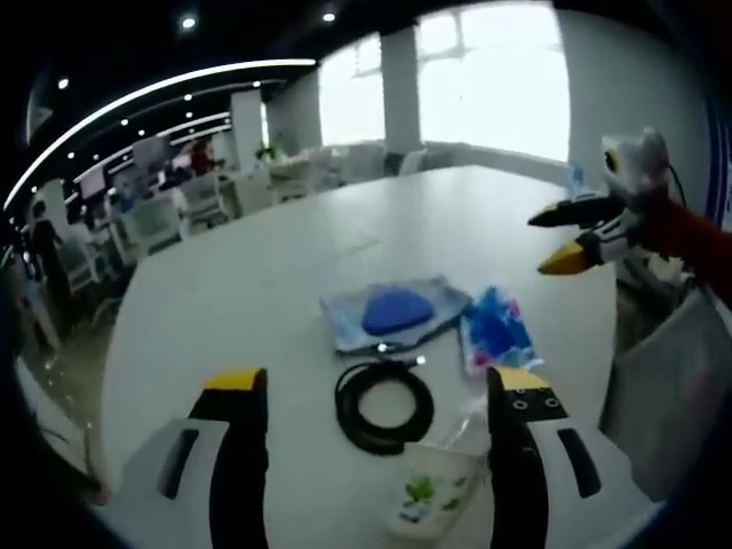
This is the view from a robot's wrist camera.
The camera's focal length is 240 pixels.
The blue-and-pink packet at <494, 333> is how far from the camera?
29 cm

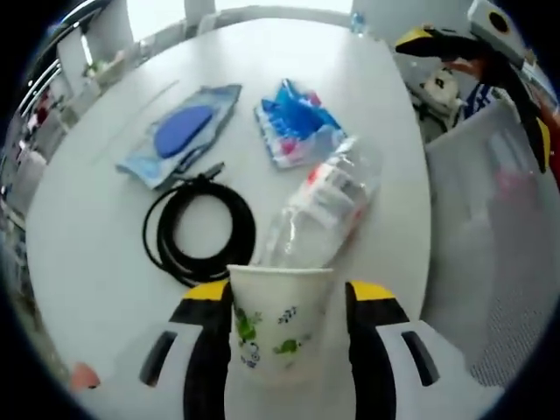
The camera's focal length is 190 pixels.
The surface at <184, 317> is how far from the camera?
7 cm

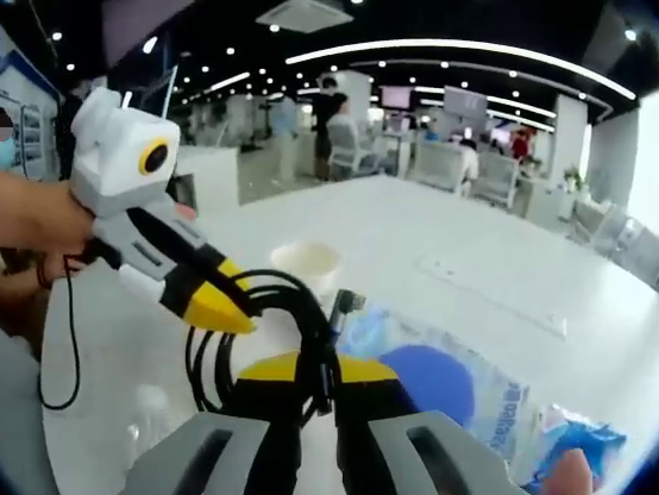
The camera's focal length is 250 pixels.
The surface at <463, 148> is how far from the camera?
202 cm

